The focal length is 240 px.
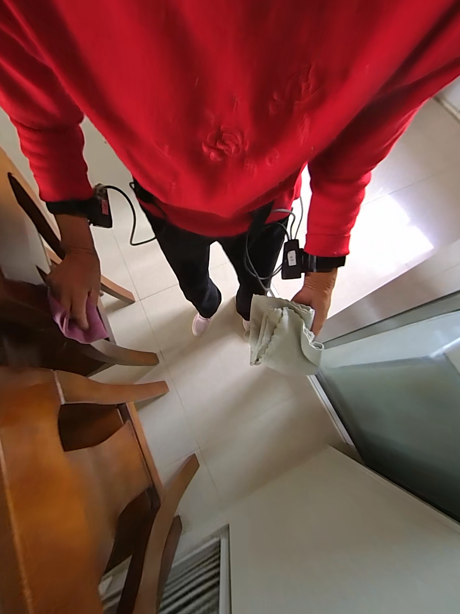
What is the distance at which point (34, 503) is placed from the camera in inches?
10.08

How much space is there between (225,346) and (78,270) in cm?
90.3

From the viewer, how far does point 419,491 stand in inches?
31.33

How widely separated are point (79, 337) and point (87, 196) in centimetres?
23.7

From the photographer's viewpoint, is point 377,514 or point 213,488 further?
point 213,488

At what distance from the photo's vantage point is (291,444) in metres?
1.083

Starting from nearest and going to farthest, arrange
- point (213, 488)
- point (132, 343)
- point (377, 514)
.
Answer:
point (377, 514)
point (213, 488)
point (132, 343)

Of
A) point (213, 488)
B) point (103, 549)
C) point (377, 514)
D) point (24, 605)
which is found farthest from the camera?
point (213, 488)

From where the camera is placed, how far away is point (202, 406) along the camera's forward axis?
1150mm

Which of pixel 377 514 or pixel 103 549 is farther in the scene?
pixel 377 514

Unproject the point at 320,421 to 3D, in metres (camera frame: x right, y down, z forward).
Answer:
(0.423, 0.536, 1.120)

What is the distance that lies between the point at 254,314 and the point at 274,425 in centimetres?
88.6

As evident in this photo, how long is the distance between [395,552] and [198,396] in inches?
32.41

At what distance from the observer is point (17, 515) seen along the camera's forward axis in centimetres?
23.7

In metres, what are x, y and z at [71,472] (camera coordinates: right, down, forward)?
(-0.228, 0.237, 0.344)

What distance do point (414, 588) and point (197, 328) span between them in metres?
1.032

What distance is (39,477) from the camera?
10.96 inches

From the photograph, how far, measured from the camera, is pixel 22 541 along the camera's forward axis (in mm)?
230

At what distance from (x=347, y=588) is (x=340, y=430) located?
502mm

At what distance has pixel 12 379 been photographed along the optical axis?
305mm

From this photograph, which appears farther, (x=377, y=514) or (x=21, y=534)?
(x=377, y=514)

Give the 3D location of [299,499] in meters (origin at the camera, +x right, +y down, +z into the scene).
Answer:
(0.268, 0.737, 0.917)

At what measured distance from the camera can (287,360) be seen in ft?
1.449
